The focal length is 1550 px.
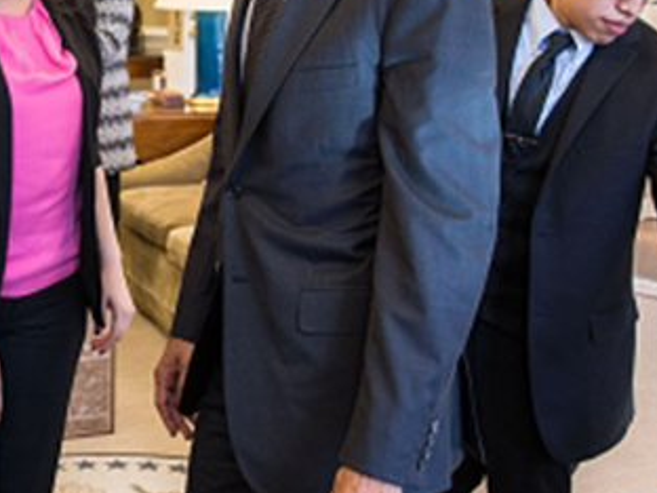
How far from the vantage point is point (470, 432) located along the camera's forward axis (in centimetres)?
289

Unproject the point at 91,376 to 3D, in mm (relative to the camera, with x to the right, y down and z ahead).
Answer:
(-782, 428, 5082)

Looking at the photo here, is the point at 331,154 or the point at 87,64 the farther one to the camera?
the point at 87,64

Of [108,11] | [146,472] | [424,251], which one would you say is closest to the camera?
[424,251]

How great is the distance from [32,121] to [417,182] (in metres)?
0.94

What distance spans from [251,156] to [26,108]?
0.63 meters

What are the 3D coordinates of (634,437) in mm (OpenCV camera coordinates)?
(984, 612, 5114)

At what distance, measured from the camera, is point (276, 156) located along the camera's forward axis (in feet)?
7.31

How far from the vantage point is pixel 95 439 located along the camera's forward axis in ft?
16.7

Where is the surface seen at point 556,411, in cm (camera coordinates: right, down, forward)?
(40, 29, 280)

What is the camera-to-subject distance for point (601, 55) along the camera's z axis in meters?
2.81

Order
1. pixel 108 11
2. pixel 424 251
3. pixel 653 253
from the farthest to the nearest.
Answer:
pixel 653 253
pixel 108 11
pixel 424 251

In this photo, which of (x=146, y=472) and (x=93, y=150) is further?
(x=146, y=472)

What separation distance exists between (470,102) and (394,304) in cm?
29

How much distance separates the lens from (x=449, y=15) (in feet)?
6.90

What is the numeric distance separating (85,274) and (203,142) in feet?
14.8

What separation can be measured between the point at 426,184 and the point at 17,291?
1009 mm

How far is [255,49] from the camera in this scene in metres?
2.32

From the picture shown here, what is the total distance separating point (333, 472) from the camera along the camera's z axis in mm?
2261

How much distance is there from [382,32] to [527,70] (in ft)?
2.46

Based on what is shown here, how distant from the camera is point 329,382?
223 cm

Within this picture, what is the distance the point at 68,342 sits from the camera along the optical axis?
2.90 metres

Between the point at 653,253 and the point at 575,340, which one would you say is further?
the point at 653,253
